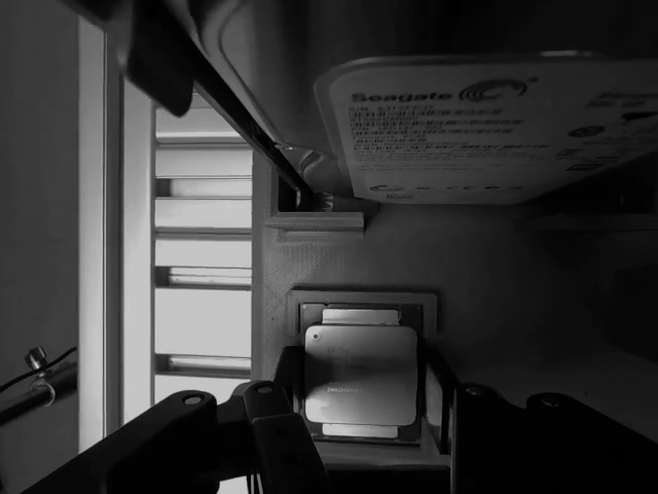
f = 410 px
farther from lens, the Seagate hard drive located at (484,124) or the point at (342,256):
The point at (342,256)
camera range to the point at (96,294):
183 millimetres
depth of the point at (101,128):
181 millimetres
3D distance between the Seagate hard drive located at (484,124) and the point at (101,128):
176 millimetres
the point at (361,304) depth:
157 millimetres
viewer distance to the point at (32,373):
337 millimetres
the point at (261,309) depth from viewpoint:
169 millimetres
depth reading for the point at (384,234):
165 millimetres
